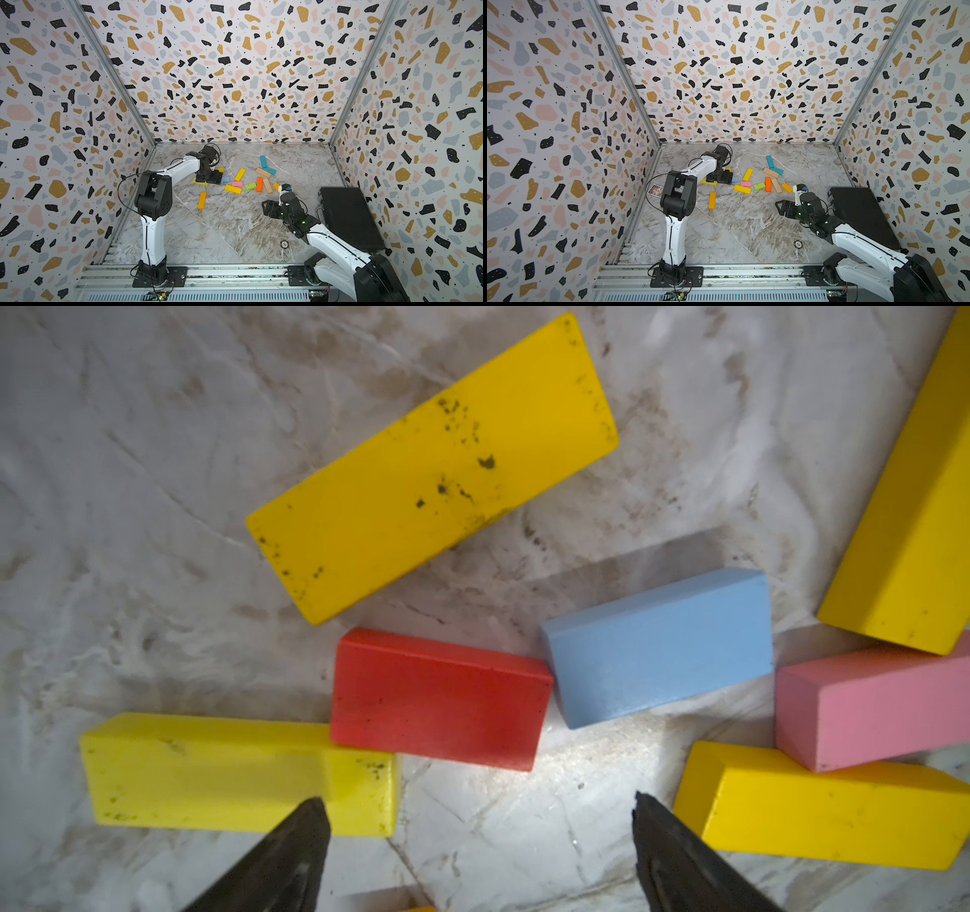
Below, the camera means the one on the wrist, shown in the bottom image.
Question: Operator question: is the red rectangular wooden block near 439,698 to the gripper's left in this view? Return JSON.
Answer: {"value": true}

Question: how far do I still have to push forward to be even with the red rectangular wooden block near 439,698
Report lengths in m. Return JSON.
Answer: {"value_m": 0.016}

